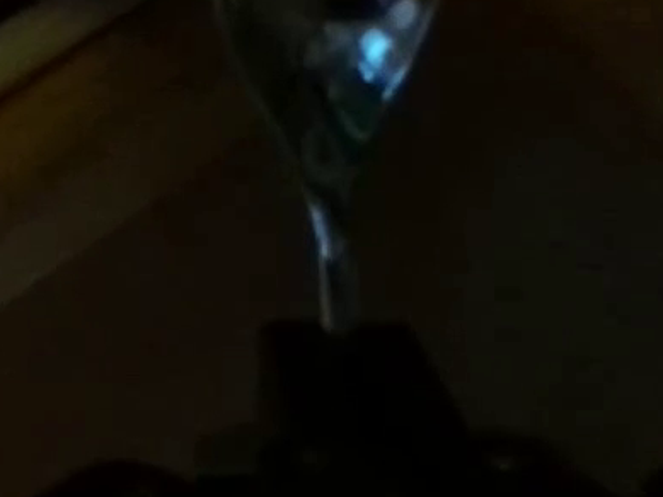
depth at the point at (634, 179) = 279 mm
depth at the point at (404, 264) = 272 mm
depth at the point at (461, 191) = 278 mm
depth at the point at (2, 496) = 258 mm
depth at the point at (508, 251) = 274 mm
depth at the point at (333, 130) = 164 mm
